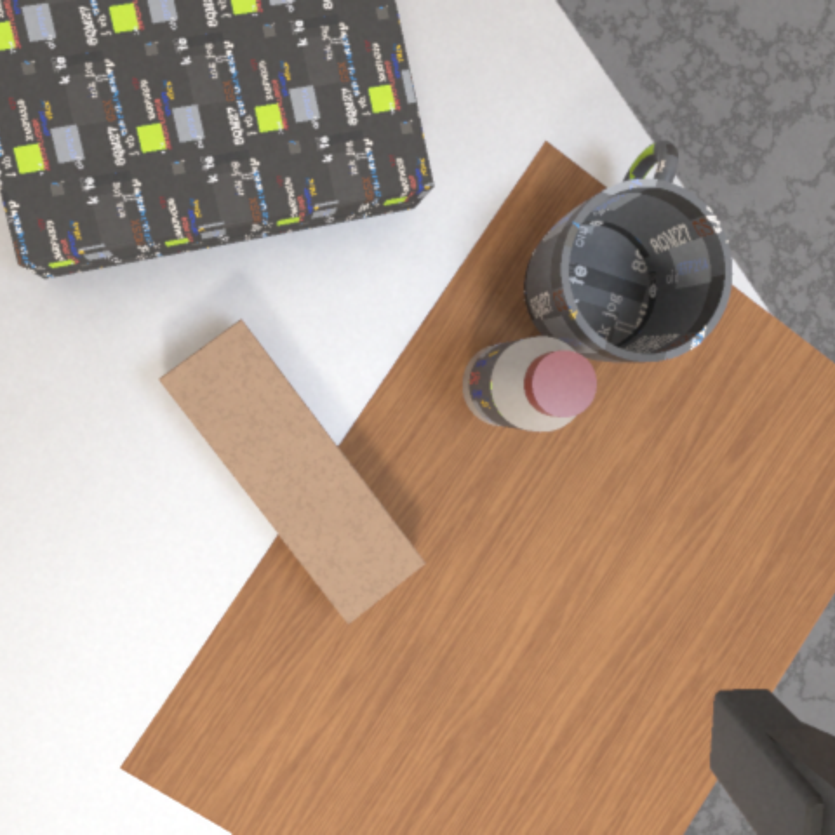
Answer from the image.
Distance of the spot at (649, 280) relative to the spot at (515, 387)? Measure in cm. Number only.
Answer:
14.0
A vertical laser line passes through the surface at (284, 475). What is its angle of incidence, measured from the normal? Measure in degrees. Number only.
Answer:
0
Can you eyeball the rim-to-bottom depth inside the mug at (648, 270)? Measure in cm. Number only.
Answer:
7.1
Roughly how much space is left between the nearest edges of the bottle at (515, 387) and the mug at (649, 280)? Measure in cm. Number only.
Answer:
0.7
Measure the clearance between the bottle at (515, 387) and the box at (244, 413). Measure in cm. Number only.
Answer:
7.2
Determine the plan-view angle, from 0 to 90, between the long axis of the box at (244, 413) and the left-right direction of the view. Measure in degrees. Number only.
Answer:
53
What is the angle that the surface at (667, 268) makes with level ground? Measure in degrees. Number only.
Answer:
83
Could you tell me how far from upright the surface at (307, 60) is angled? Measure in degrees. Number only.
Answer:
90
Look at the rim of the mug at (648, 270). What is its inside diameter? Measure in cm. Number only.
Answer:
8.0
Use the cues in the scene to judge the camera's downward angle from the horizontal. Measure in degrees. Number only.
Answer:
79
